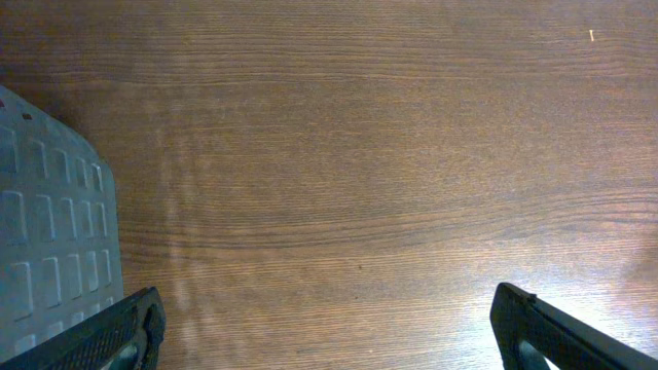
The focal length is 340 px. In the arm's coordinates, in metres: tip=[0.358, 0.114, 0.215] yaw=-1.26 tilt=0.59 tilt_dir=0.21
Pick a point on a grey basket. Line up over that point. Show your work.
Grey basket: pixel (60, 261)
Going straight down, the gripper lands at: (313, 252)
Gap right in the picture: about -0.166 m
Gap up in the picture: about 0.000 m
Picture right, in the arm's axes = (cos(yaw), sin(yaw)) = (cos(-1.26), sin(-1.26)) = (0.306, -0.952)
Picture up, in the arm's axes = (-sin(yaw), cos(yaw)) = (0.952, 0.306)
Move = gap right * picture right + gap up * picture up = -0.166 * (0.306, -0.952) + 0.000 * (0.952, 0.306) = (-0.051, 0.158) m
Goal = tip + move = (0.358, 0.114) + (-0.051, 0.158) = (0.307, 0.272) m
Distance to move = sqrt((-0.051)^2 + 0.158^2) = 0.166 m
Lined up before the move (within 0.02 m)? 0.166 >= 0.02, so no
